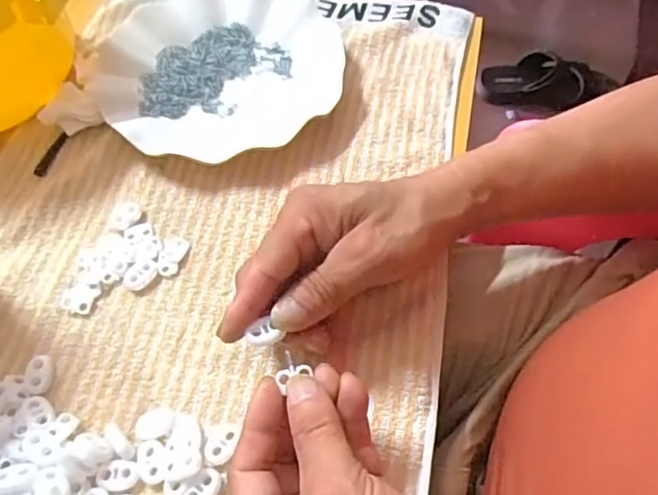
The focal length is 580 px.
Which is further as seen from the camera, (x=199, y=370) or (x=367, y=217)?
(x=199, y=370)

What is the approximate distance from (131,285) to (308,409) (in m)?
0.16

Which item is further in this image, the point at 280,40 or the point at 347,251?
the point at 280,40

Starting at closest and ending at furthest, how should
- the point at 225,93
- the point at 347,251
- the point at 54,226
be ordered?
the point at 347,251
the point at 54,226
the point at 225,93

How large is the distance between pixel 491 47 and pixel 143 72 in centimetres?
104.0

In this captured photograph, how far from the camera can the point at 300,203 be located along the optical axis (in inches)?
11.72

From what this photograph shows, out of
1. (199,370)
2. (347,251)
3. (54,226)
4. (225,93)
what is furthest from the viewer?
(225,93)

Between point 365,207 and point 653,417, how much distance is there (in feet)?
0.51

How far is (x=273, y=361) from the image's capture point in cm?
33.8

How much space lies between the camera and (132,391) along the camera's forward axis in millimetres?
332

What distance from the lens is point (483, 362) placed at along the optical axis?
0.38 meters

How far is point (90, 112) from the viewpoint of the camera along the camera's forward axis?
421 millimetres

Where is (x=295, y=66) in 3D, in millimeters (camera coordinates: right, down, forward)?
(-27, -142, 456)

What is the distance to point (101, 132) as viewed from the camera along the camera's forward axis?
42.8 centimetres

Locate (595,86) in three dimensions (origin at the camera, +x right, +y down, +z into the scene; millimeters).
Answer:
(506, -305, 1109)

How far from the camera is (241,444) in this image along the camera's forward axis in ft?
0.86

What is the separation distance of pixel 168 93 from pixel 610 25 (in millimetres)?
1305

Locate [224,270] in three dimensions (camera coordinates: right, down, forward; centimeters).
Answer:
(-6.6, 1.5, 37.0)

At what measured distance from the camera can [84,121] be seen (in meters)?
0.42

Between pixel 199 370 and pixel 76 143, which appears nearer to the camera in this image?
pixel 199 370

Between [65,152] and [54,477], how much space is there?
9.06 inches

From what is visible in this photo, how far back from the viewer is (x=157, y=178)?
0.41 metres

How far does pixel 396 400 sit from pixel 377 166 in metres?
0.17
